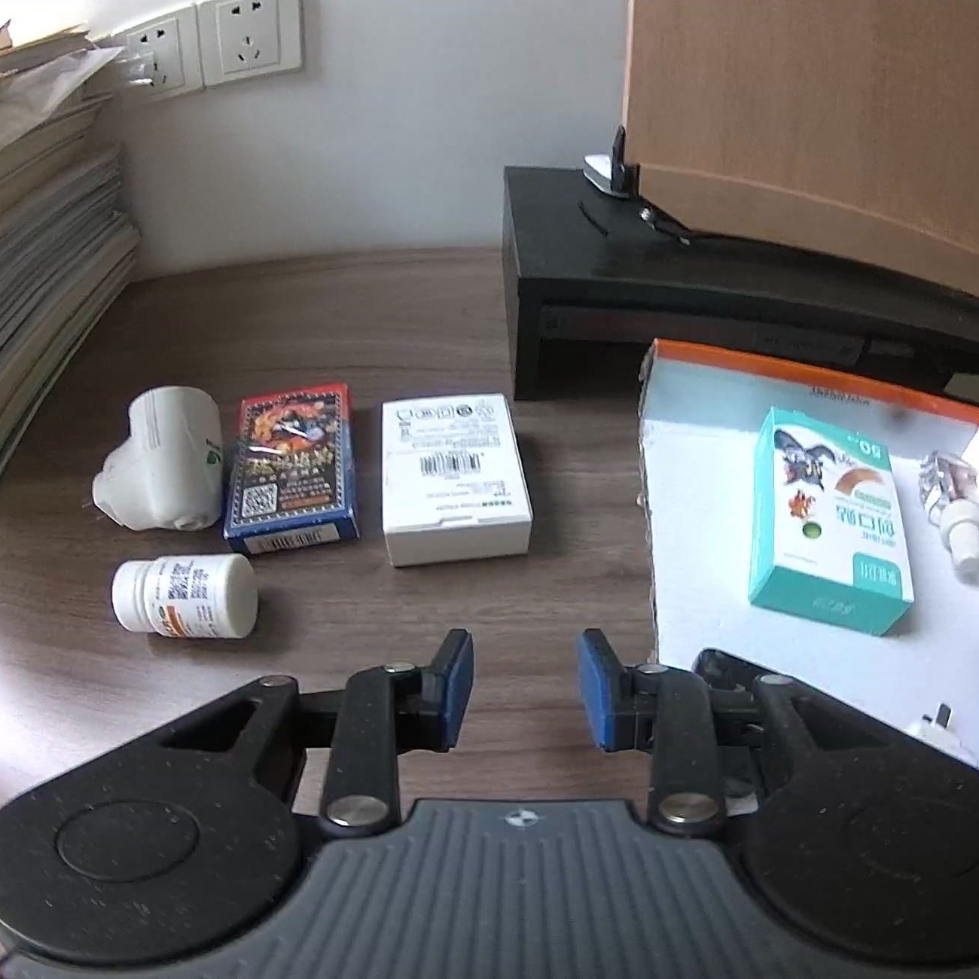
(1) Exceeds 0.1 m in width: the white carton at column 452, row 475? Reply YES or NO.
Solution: NO
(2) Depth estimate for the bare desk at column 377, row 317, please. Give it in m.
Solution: About 0.35 m
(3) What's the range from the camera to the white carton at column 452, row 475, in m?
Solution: About 0.23 m
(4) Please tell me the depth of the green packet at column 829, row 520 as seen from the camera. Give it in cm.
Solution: About 21 cm
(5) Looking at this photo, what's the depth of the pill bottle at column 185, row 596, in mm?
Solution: About 178 mm
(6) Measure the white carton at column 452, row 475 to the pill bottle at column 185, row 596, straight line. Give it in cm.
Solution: About 12 cm
